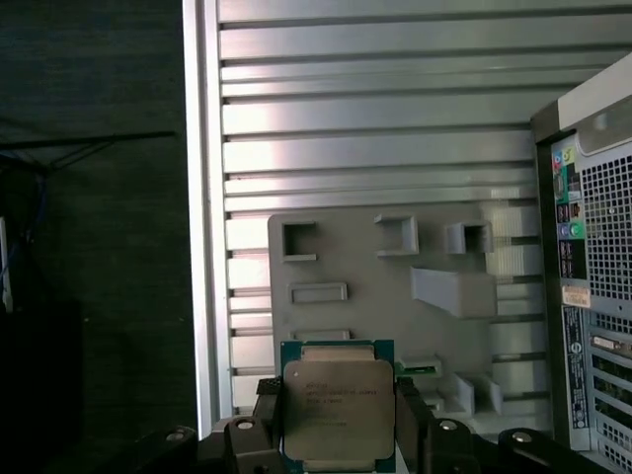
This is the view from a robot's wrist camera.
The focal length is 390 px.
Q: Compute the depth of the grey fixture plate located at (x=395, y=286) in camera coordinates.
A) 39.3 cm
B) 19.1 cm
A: A
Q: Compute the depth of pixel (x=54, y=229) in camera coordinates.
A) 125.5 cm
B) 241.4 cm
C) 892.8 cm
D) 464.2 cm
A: A
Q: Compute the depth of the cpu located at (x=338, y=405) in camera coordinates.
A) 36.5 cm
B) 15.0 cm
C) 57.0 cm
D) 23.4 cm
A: B
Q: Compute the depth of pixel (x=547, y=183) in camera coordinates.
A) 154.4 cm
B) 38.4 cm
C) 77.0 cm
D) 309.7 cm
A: B
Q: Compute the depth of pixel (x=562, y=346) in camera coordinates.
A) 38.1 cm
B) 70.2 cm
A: A
